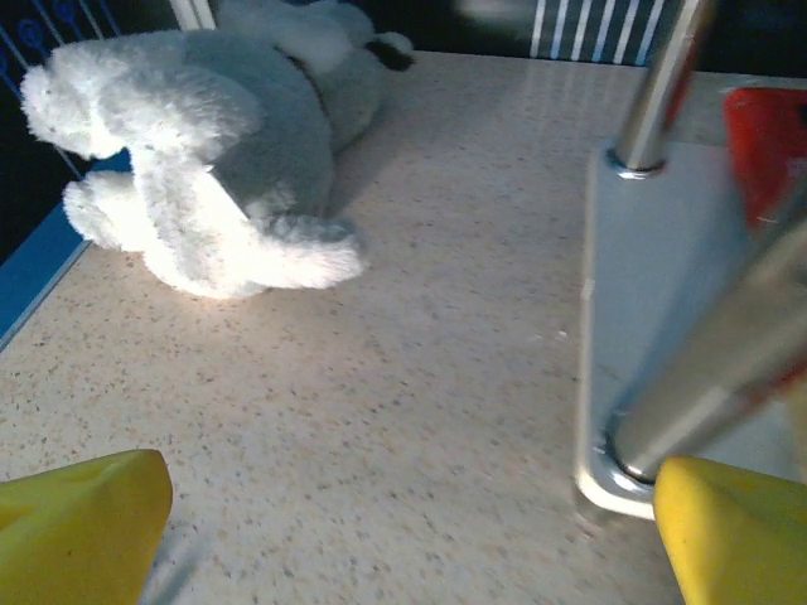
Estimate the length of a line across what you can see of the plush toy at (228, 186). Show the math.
Physical size: about 15.4 cm
Opposite edges: (212, 30), (241, 297)
Size in the image = sqrt((241 - 212)^2 + (297 - 30)^2) = 269 px
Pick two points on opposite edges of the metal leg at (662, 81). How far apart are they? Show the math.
Physical size: about 2.1 cm
Opposite edges: (645, 76), (686, 90)
Size in the image = sqrt((686 - 645)^2 + (90 - 76)^2) = 43 px
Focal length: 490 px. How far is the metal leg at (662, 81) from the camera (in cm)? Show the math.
Distance = focal length * physical size / size in the image = 490 * 2.1 / 43 = 23.9 cm
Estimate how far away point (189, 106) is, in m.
0.226
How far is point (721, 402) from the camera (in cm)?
12.2
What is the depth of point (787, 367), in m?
0.106
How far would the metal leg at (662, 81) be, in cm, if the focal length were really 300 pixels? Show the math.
Distance = focal length * physical size / size in the image = 300 * 2.1 / 43 = 14.7 cm
